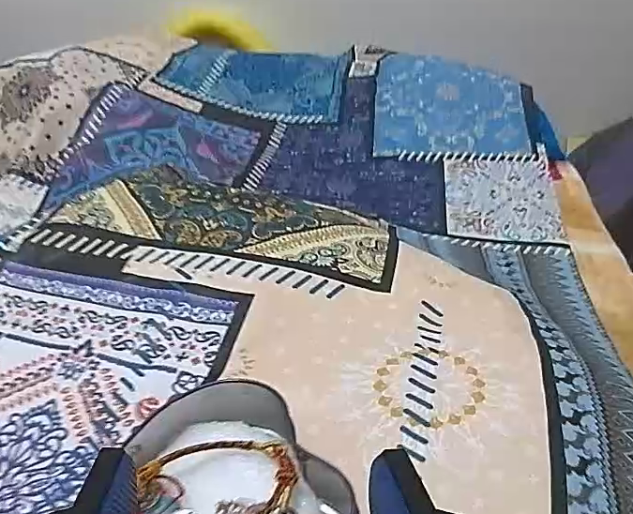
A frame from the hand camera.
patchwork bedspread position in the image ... (172, 284)
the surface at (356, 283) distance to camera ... 14 in.
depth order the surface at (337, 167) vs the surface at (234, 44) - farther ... The surface at (234, 44).
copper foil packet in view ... No.
